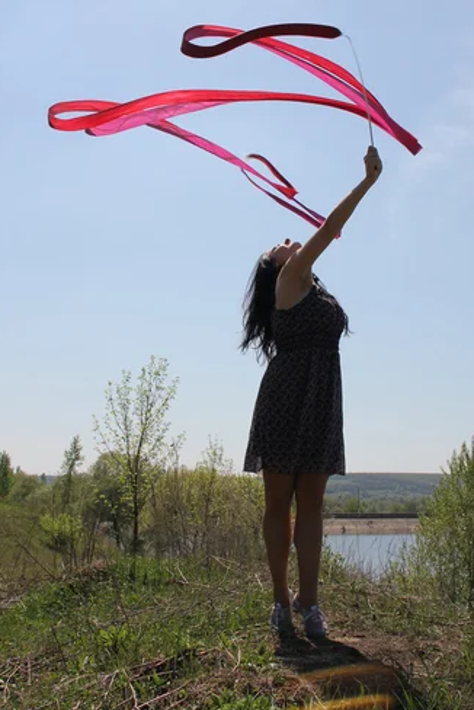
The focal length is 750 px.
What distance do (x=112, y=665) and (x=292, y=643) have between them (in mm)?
725

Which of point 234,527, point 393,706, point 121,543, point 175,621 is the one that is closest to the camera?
point 393,706

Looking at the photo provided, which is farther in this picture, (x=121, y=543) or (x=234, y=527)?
(x=121, y=543)

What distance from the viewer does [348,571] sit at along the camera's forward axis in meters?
5.34

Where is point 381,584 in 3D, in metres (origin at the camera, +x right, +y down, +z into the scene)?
(0.88, 1.39, 4.57)

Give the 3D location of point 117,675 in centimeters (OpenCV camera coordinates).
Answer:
(-42, 114, 272)

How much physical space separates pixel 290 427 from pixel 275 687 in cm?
114

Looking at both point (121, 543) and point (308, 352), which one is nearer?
point (308, 352)

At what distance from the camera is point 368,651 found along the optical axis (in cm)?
301

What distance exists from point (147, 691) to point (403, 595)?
192 centimetres

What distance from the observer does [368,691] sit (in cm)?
251

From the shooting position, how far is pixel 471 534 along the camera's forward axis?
19.2 metres

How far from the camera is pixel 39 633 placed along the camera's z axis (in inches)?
161

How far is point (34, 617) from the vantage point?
5.28 m

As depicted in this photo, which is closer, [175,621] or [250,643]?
[250,643]

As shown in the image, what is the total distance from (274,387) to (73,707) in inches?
61.0

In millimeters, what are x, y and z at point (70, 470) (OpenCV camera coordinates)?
(-5483, 3806, 25067)

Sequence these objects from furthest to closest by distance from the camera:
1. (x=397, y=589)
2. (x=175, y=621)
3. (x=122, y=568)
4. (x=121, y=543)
(x=121, y=543)
(x=122, y=568)
(x=397, y=589)
(x=175, y=621)

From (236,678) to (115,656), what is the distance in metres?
0.65

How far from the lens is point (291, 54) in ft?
12.8

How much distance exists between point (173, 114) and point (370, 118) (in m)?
1.05

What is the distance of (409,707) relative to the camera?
91.3 inches

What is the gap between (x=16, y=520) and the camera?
2196 centimetres
